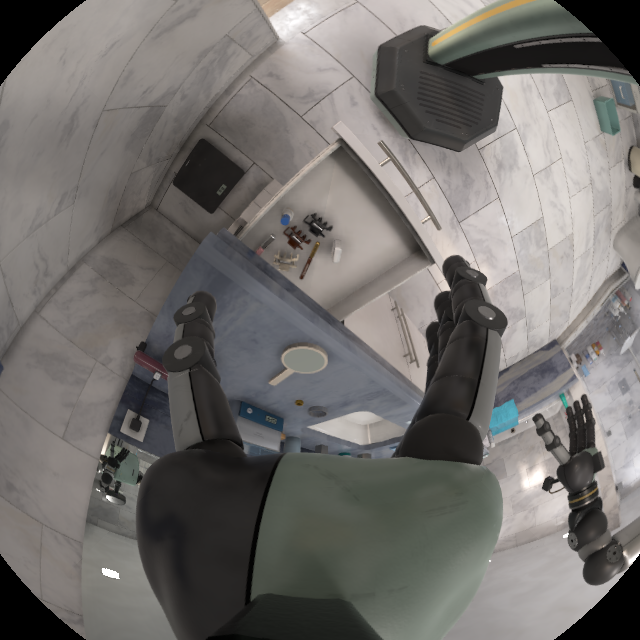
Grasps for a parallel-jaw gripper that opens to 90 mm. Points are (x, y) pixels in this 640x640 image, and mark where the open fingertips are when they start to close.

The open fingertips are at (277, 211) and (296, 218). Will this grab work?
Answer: Yes

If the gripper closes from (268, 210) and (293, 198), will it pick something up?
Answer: No

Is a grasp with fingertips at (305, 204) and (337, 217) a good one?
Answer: No

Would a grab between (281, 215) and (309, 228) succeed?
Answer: No

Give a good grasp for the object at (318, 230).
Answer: [[298, 217], [329, 231]]

